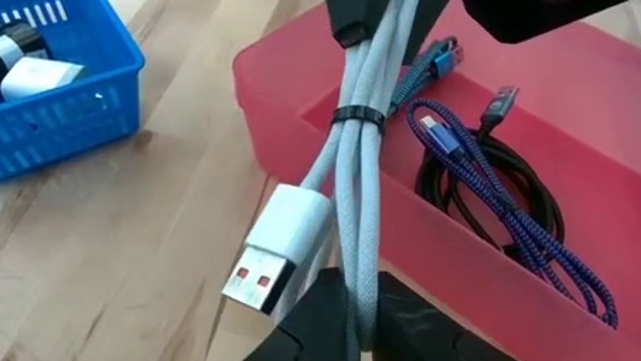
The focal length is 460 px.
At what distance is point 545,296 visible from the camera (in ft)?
0.56

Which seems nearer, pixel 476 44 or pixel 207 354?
pixel 207 354

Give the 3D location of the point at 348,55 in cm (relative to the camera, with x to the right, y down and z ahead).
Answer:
(0.7, -3.2, 12.2)

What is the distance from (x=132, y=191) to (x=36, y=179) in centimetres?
5.6

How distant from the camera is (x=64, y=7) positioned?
329 mm

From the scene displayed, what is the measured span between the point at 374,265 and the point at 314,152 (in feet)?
0.42

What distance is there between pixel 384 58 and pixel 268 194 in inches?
6.29

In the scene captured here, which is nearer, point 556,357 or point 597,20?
point 556,357

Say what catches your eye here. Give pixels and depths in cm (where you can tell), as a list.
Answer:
- silver USB plug (269, 258): 10.3 cm
- purple cable (524, 241)
- black cable (542, 204)

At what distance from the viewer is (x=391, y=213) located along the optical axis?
209mm

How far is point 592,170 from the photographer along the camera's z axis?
0.30 m

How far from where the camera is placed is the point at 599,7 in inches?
7.13

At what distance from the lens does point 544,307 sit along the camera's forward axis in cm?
17.6

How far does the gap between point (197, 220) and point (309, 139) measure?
0.08 m

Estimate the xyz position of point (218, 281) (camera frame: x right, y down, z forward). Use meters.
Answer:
(-0.052, 0.051, 0.230)

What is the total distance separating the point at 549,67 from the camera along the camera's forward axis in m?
0.31

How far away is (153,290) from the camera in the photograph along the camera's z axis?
22.4 cm

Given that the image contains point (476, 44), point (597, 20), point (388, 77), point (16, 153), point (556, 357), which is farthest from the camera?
point (597, 20)
